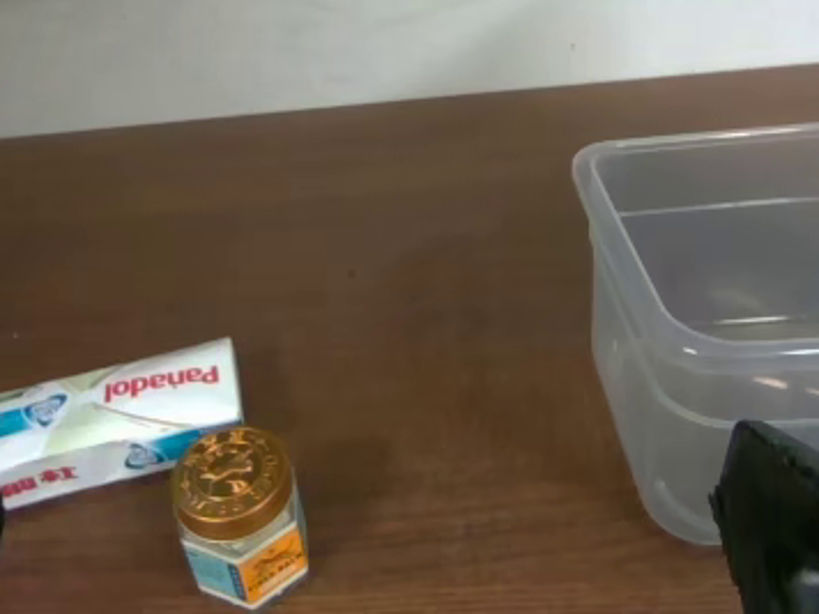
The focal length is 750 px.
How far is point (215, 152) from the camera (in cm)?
57.9
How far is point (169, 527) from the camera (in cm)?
28.8
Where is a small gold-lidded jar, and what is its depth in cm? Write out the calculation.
Position in the image: (233, 486)
Endpoints: (179, 532), (298, 505)
Apparent size = √((298 - 179)² + (532 - 505)²) = 122 px
Physical size ≈ 3.9 cm
Depth = focal length · physical size / apparent size = 750 · 3.9 / 122 = 24.0 cm
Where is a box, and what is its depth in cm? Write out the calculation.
Position in the image: (83, 431)
Endpoints: (85, 374), (111, 481)
Apparent size = √((111 - 85)² + (481 - 374)²) = 110 px
Physical size ≈ 4.5 cm
Depth = focal length · physical size / apparent size = 750 · 4.5 / 110 = 30.7 cm
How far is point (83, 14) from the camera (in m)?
0.597
